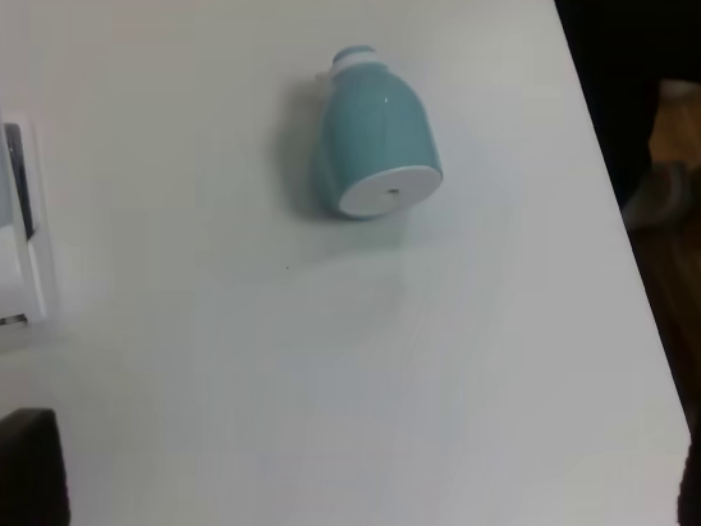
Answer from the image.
Query: Which is at a greater distance from the camera, the sharpener at (379, 149) or point (86, 172)?
Result: Point (86, 172)
Query: distance from camera to point (480, 74)?
Result: 534 millimeters
Query: What depth would a depth sensor at the camera report for point (560, 321)?
Result: 472 millimeters
Query: Looking at this photo, what's the depth of point (230, 79)?
Result: 511 millimeters
